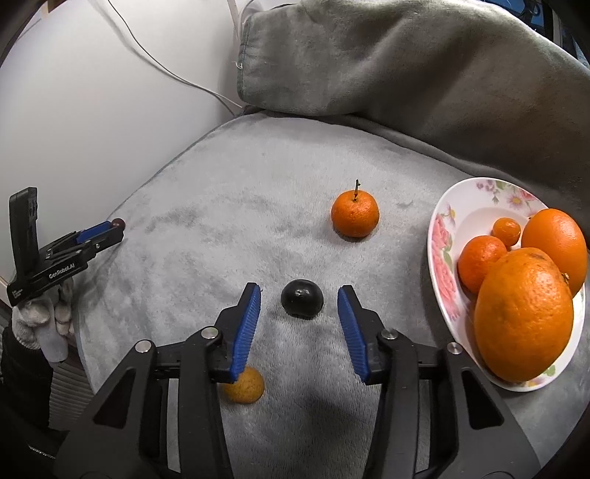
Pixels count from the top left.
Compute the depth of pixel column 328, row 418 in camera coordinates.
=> Around 0.095 meters
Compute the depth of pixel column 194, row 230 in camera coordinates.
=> Around 0.209 meters
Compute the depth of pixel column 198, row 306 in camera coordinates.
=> Around 0.155 meters
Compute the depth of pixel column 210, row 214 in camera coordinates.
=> Around 0.220 meters
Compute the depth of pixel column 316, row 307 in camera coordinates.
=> Around 0.134 meters
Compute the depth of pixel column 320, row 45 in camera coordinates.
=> Around 0.216 meters
